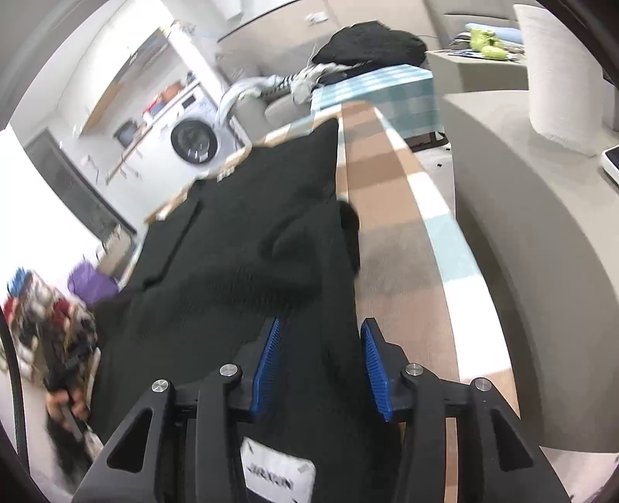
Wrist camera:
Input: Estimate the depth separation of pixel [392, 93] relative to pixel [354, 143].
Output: 0.495 m
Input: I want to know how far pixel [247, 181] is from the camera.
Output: 0.396 m
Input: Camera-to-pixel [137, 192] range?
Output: 2.438 m
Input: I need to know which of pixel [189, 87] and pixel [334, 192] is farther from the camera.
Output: pixel [189, 87]
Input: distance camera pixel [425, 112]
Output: 0.879 m
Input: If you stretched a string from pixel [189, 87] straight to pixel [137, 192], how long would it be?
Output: 1.698 m
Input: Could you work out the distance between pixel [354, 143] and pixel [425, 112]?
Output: 0.883 m
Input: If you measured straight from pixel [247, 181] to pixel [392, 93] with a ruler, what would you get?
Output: 0.907 m
